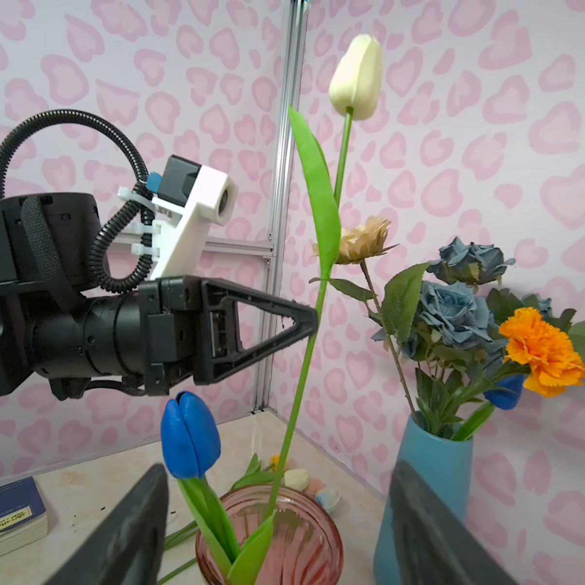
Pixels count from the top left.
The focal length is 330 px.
Question: Hey, can you tell me whether the blue tulip at (190, 439) is closer to the camera or farther from it than the blue vase at (438, 458)?
Answer: closer

Question: Which way should the gripper move sideways to get away from the blue vase at (438, 458), left or right?
Answer: left

Question: Quick one: in the image, is the blue tulip at (190, 439) right of the pink vase at (304, 553) or left of it?
Answer: left

